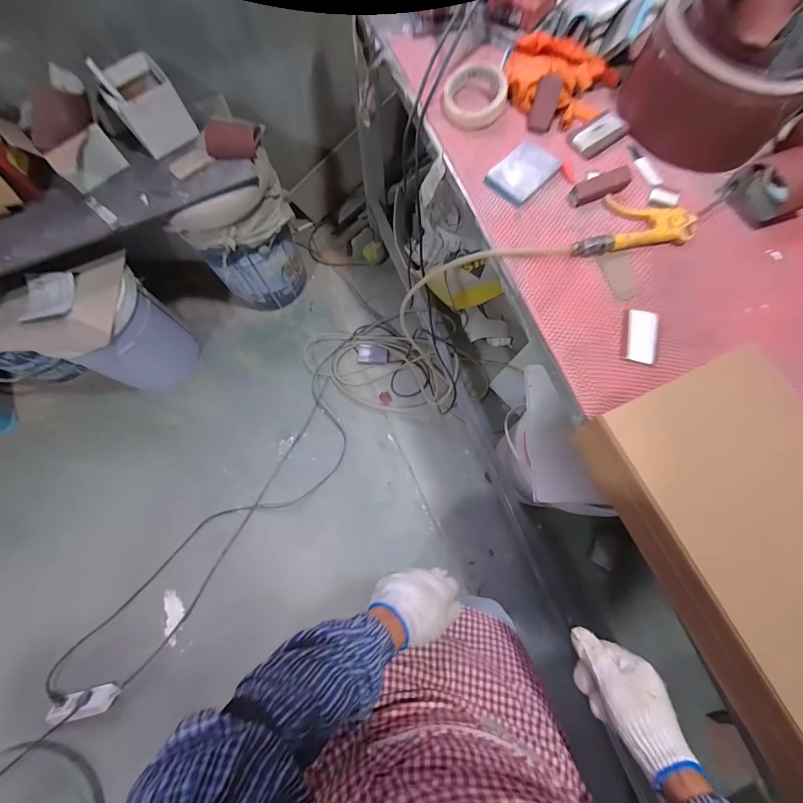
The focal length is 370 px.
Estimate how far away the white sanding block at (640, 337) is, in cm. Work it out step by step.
Edges: (643, 310), (640, 364)
Actual span ≈ 6.9 cm
Span in the image = sqrt((643 - 640)^2 + (364 - 310)^2) = 54 px
Distance from the camera = focal length * actual span / span in the image = 370 * 6.9 / 54 = 47.3 cm
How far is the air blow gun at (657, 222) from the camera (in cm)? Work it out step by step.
Edges: (571, 255), (725, 190)
Actual span ≈ 23.3 cm
Span in the image = sqrt((725 - 571)^2 + (255 - 190)^2) = 167 px
Distance from the camera = focal length * actual span / span in the image = 370 * 23.3 / 167 = 51.6 cm
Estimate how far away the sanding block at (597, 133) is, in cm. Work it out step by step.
Edges: (573, 150), (622, 119)
Actual span ≈ 8.5 cm
Span in the image = sqrt((622 - 573)^2 + (150 - 119)^2) = 58 px
Distance from the camera = focal length * actual span / span in the image = 370 * 8.5 / 58 = 54.2 cm
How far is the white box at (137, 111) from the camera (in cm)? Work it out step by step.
Edges: (88, 57), (168, 154)
Actual span ≈ 29.0 cm
Span in the image = sqrt((168 - 88)^2 + (154 - 57)^2) = 126 px
Distance from the camera = focal length * actual span / span in the image = 370 * 29.0 / 126 = 85.2 cm
